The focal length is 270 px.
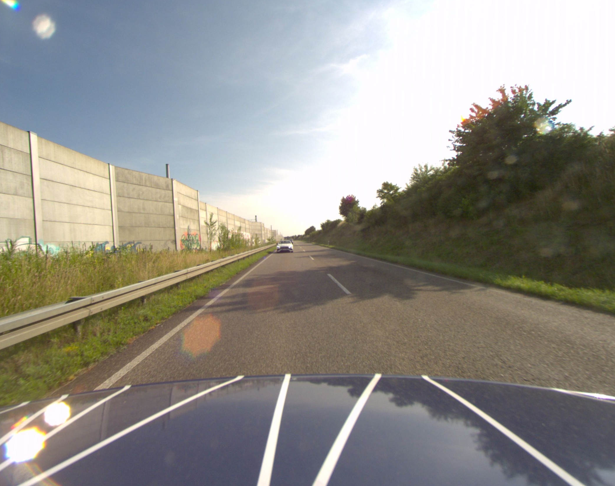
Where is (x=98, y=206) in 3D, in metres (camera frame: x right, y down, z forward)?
(-12.64, -2.18, 15.14)

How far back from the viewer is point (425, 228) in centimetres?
2269

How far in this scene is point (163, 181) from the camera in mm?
20063

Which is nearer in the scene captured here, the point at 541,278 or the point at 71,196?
the point at 541,278

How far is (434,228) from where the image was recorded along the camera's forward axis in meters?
21.8

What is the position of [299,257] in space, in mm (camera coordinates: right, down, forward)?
(-809, 1281, 22910)

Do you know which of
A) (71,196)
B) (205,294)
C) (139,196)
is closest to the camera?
(205,294)

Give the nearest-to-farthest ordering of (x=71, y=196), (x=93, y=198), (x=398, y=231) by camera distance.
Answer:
(x=71, y=196)
(x=93, y=198)
(x=398, y=231)

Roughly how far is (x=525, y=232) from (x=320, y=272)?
9247 millimetres

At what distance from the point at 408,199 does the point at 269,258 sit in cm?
1809

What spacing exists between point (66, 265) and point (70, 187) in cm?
900

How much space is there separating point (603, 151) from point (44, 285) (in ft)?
75.1

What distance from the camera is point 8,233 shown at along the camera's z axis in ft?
33.3

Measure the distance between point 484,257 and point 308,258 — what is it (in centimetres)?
1201

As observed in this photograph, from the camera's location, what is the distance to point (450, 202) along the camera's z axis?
20.3 metres

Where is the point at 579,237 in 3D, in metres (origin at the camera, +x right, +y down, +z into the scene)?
(9.47, -0.19, 10.14)

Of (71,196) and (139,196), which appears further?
(139,196)

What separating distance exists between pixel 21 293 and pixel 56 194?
32.3 feet

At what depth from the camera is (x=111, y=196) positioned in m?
16.2

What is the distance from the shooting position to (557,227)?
1160 cm

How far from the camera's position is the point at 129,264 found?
10180 millimetres

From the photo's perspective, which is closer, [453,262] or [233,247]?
[453,262]

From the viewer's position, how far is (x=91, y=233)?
1446cm
